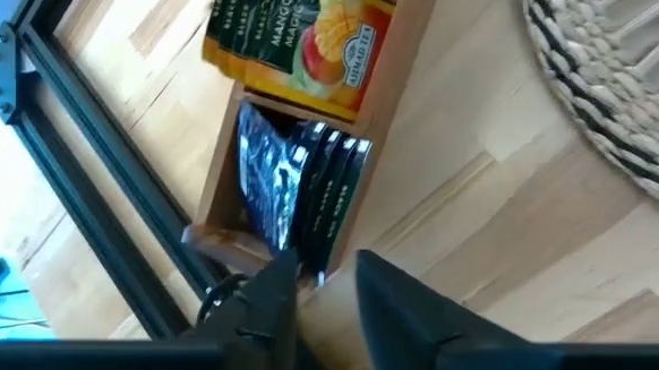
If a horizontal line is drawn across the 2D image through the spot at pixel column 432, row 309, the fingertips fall above it.
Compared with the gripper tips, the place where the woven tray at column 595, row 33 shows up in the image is higher.
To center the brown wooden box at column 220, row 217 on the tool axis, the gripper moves 5.6 cm to the left and 2.4 cm down.
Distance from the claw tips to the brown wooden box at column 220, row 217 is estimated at 11.7 cm.
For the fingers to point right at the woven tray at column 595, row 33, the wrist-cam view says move up.
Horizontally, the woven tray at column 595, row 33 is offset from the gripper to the right.
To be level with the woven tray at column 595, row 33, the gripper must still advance 9.3 cm.
